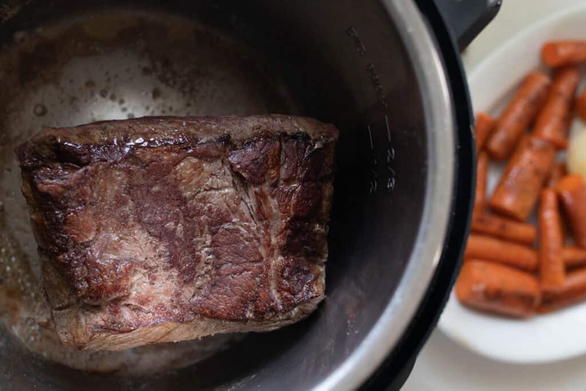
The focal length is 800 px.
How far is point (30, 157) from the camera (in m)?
0.362
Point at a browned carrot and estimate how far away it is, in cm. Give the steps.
Pixel: (551, 243)
Endpoints: (548, 189), (552, 291)
Span in the image = √((552 - 548)² + (291 - 189)²) = 102 px
Physical span ≈ 6.5 cm
Depth = focal length · physical span / span in the image = 800 · 6.5 / 102 = 51.0 cm
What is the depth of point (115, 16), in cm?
45.3
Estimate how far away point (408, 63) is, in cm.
34.3
